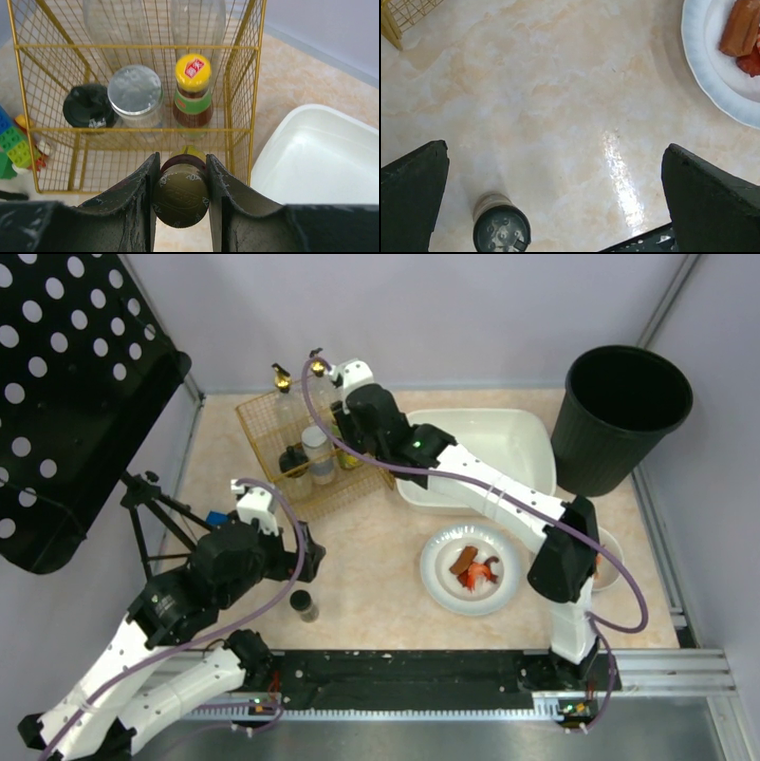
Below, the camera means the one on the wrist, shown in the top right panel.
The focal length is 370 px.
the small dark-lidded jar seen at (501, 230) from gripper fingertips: 137 mm
